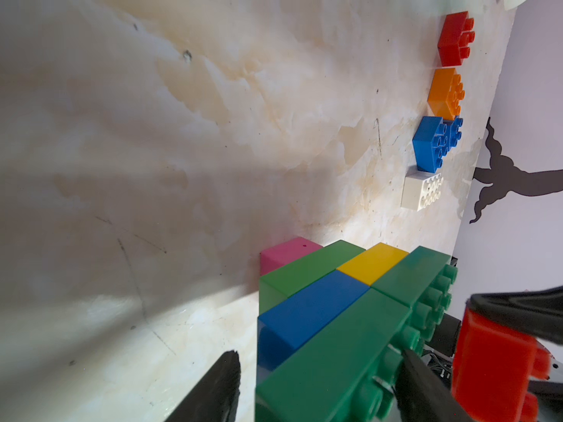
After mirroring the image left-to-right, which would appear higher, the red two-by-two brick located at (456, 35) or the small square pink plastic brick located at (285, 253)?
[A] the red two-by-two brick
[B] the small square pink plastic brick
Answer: A
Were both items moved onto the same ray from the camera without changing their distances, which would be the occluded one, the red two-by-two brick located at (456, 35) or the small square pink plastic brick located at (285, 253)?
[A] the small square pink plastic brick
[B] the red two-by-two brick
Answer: B
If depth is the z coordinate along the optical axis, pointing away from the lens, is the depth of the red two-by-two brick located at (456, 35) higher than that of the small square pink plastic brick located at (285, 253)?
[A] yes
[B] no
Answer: A
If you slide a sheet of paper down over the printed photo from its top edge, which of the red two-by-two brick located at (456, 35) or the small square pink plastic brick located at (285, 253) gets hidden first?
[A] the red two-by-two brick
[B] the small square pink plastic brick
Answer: A
